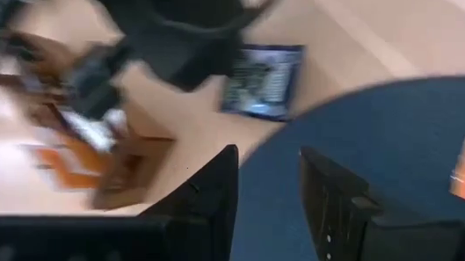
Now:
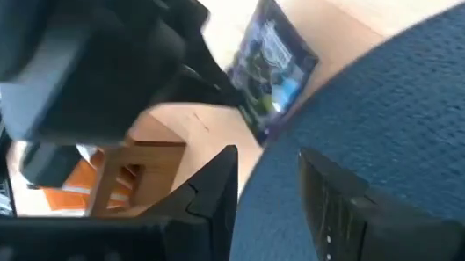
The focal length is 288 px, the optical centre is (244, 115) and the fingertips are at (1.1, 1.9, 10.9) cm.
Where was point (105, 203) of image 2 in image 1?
[107, 185]
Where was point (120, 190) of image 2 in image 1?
[120, 174]
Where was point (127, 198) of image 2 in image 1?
[123, 181]
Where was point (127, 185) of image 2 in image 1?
[126, 171]
